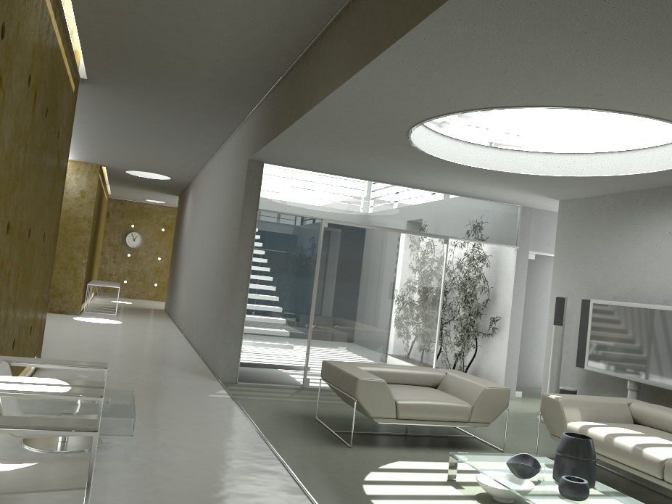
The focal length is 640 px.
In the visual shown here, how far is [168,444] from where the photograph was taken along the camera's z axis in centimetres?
479

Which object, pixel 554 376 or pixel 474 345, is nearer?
pixel 554 376

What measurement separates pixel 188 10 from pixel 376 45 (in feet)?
6.20

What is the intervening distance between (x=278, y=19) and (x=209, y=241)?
605cm

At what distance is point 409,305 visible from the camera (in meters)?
8.44

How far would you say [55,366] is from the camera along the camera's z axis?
12.7 ft

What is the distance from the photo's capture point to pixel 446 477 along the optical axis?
15.6ft

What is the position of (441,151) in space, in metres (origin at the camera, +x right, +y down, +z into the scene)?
(1.06, -1.01, 6.46)

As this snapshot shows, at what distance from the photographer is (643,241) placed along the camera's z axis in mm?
6820

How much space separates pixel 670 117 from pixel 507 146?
2.47 meters

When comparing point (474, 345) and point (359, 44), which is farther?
point (474, 345)

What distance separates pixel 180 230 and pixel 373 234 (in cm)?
951

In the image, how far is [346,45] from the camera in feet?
14.7

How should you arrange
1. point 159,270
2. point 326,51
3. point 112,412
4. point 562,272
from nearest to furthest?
point 112,412 < point 326,51 < point 562,272 < point 159,270

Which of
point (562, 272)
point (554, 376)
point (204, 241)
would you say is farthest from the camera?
point (204, 241)

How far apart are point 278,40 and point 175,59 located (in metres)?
1.35

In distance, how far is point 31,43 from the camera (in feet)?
13.8

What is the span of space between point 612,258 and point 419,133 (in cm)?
284

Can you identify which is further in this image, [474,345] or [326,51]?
[474,345]

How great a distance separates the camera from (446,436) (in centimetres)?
612

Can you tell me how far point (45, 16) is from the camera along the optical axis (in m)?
4.59

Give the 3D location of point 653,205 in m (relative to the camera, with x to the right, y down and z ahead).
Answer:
(3.34, -0.49, 6.75)

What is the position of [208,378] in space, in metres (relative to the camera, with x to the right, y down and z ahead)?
(-1.55, 1.54, 7.82)
